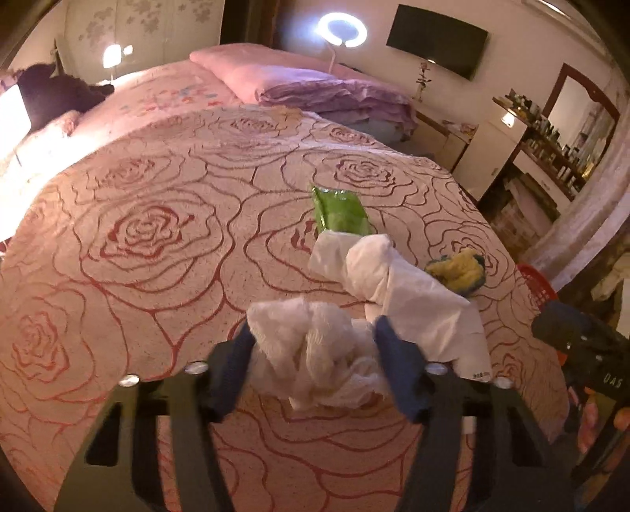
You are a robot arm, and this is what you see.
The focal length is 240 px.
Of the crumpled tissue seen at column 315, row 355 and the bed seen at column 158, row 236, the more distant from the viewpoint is the bed.
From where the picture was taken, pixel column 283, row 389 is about 9.7 cm away.
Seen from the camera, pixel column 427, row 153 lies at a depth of 112.2 cm.
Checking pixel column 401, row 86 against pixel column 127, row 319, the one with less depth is pixel column 127, row 319.
